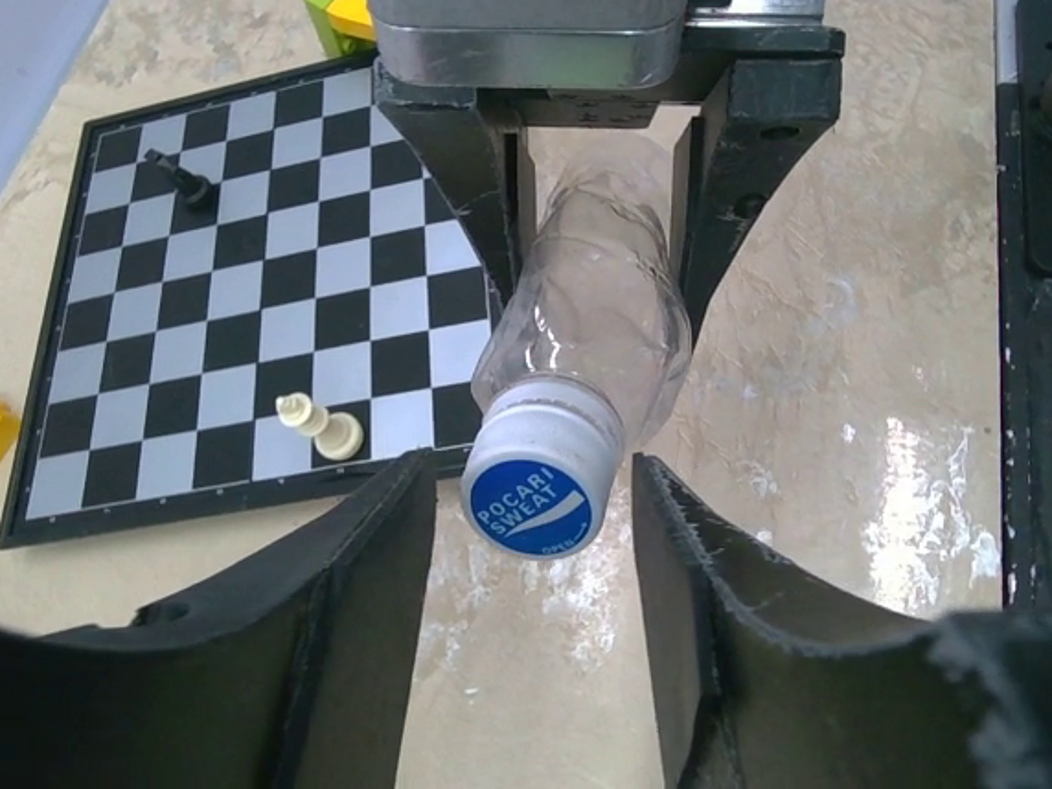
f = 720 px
> Measure the width of the white cap from the image. Use cm.
2.8 cm or so.
> Guess how far the white cap is from the lens. Use cm.
Maybe 13.8 cm.
